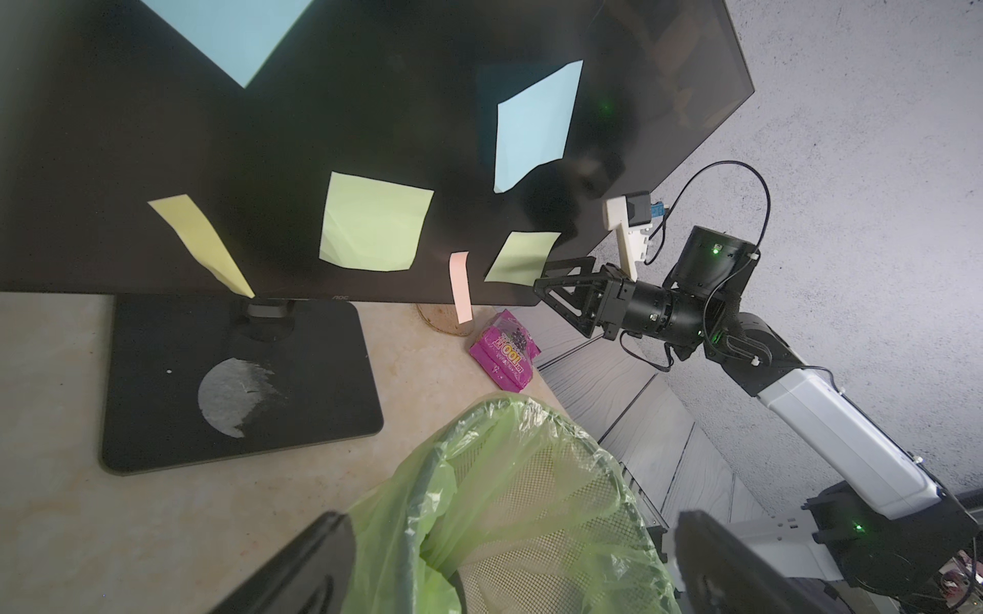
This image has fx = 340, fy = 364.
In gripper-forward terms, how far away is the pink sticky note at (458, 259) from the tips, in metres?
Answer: 0.289
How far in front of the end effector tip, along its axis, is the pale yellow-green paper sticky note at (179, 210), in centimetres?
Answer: 14.8
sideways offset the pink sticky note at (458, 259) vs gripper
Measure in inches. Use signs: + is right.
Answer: -1.7
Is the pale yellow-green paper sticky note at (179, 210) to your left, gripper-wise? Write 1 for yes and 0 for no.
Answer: 1
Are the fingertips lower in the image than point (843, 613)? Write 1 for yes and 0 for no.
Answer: 0
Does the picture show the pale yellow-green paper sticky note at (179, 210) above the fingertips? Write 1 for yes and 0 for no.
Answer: 1
